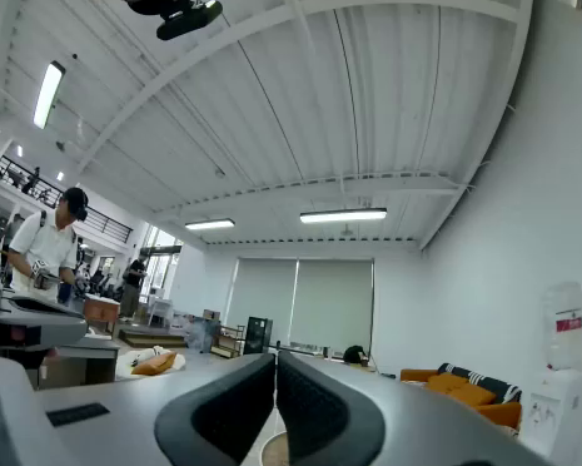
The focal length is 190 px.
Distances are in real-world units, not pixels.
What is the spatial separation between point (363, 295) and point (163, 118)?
4.292m

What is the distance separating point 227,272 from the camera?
4.655m

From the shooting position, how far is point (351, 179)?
2.362m

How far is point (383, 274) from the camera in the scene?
354.5 cm

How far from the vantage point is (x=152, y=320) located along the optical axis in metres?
3.838

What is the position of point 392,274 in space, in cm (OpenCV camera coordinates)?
(204.0, 79.2, 348.0)

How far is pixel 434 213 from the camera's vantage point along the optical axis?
2632 mm

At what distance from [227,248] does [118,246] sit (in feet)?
18.611

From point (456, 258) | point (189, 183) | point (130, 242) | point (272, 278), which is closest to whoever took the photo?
point (456, 258)

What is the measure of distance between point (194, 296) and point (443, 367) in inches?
222.05

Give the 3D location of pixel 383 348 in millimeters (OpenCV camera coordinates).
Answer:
(1792, 2126, 2965)

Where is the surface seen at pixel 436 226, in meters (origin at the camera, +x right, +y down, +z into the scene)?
(2.275, -0.171, 2.602)

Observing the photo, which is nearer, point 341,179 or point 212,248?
point 341,179

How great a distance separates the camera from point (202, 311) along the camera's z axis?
14.546 ft

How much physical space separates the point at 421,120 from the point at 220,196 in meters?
2.837

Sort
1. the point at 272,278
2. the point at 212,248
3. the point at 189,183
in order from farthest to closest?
1. the point at 212,248
2. the point at 272,278
3. the point at 189,183

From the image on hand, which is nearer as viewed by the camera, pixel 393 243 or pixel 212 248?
pixel 393 243

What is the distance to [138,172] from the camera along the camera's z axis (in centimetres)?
249.9

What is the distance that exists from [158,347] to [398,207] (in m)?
3.913

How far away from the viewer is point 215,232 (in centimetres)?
441.2

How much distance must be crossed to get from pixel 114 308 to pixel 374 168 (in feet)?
15.137

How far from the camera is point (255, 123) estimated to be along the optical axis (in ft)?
5.918

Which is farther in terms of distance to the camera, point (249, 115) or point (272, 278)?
point (272, 278)
